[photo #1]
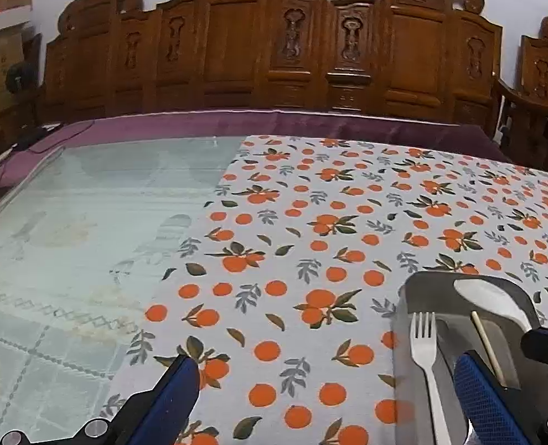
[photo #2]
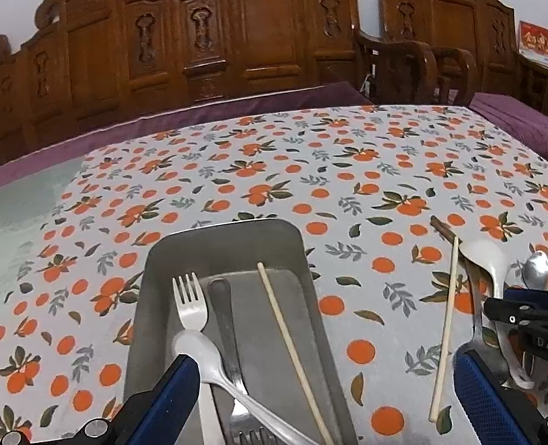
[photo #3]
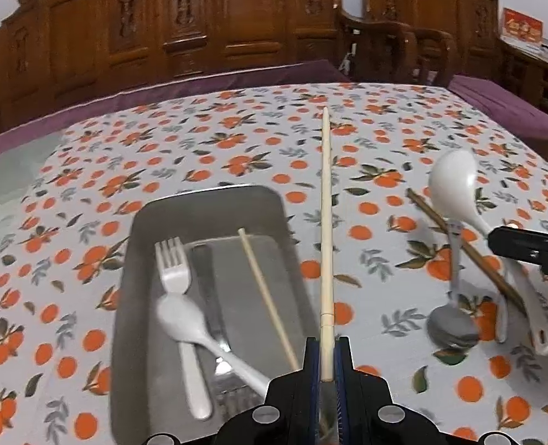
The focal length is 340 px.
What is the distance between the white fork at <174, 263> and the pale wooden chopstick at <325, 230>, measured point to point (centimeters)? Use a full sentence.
The straight-line distance between the white fork at <174, 263> and the pale wooden chopstick at <325, 230> is 15.9 cm.

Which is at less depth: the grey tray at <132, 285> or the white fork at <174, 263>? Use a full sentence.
In the depth comparison of the grey tray at <132, 285> and the white fork at <174, 263>, the closer one is the grey tray.

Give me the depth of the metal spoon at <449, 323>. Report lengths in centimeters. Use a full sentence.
The metal spoon at <449, 323> has a depth from the camera of 22.1 cm.

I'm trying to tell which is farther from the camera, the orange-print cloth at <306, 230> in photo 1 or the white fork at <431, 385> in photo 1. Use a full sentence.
Out of the orange-print cloth at <306, 230> in photo 1 and the white fork at <431, 385> in photo 1, the one further from the camera is the orange-print cloth.

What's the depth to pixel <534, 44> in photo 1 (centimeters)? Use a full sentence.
Relative to the camera, pixel <534, 44> in photo 1 sits at a depth of 95.5 cm.

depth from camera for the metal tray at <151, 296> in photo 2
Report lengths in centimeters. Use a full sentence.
The camera sees the metal tray at <151, 296> in photo 2 at a depth of 24.4 cm.

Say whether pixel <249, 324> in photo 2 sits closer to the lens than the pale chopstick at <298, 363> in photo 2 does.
No.

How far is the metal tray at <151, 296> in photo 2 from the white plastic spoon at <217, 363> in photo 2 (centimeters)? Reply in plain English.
Straight-line distance, the metal tray at <151, 296> in photo 2 to the white plastic spoon at <217, 363> in photo 2: 7.4 cm.

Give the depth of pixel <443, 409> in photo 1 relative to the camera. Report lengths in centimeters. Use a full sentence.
From the lens, pixel <443, 409> in photo 1 is about 20.9 cm away.

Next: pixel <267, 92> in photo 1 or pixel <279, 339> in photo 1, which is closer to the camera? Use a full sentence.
Of pixel <267, 92> in photo 1 and pixel <279, 339> in photo 1, the one in front from the camera's view is pixel <279, 339> in photo 1.

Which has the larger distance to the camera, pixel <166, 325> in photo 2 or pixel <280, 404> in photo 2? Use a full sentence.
Between pixel <166, 325> in photo 2 and pixel <280, 404> in photo 2, the more distant from the lens is pixel <166, 325> in photo 2.

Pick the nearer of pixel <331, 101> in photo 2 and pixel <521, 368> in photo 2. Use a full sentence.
When pixel <331, 101> in photo 2 and pixel <521, 368> in photo 2 are compared by distance to the camera, the closer is pixel <521, 368> in photo 2.

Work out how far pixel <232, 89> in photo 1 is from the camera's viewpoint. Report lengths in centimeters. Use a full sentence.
Measured from the camera, pixel <232, 89> in photo 1 is 127.4 cm away.

